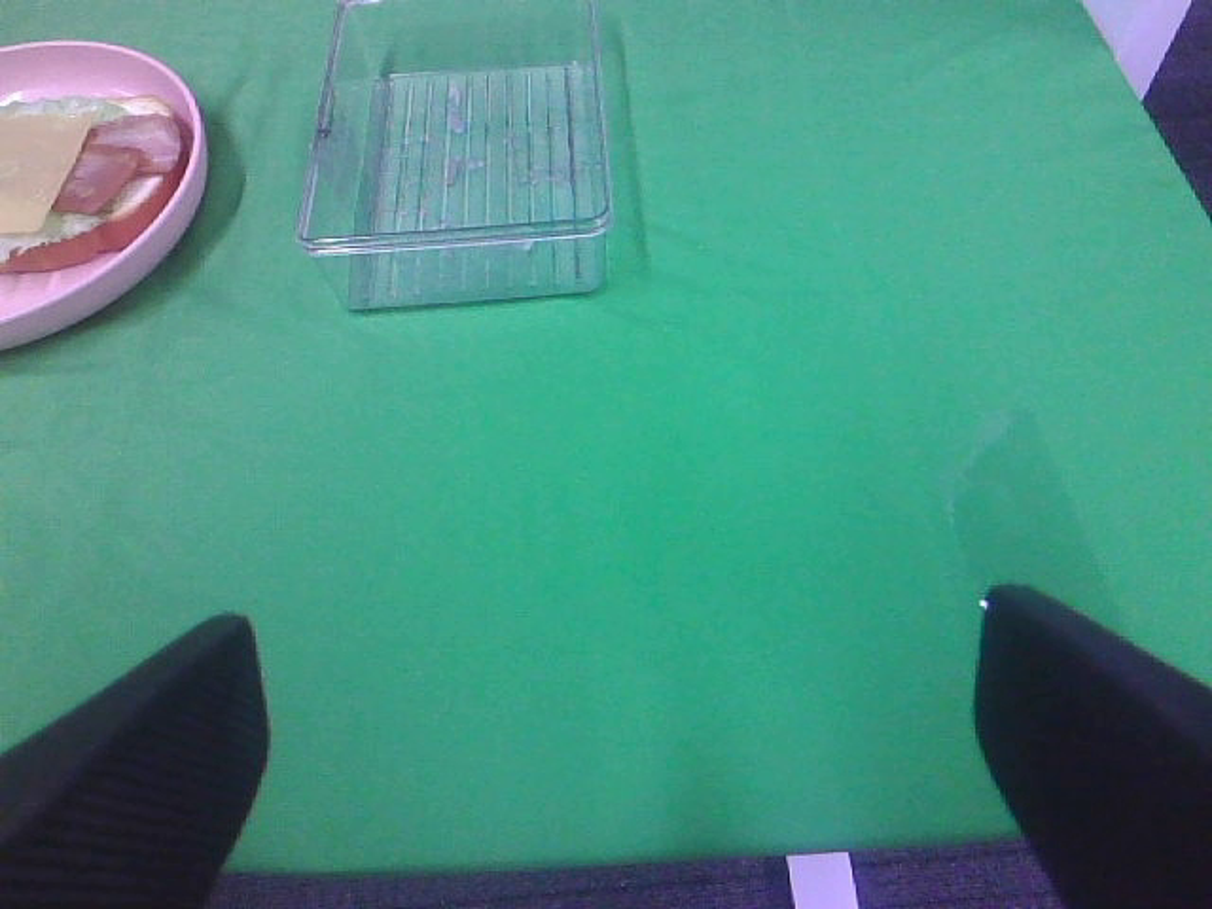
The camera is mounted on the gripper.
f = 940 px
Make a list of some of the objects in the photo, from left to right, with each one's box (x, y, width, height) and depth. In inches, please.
- pink bowl: [0, 42, 206, 308], 15.9 in
- sandwich: [0, 97, 187, 176], 17.6 in
- clear plastic container: [297, 0, 315, 311], 19.3 in

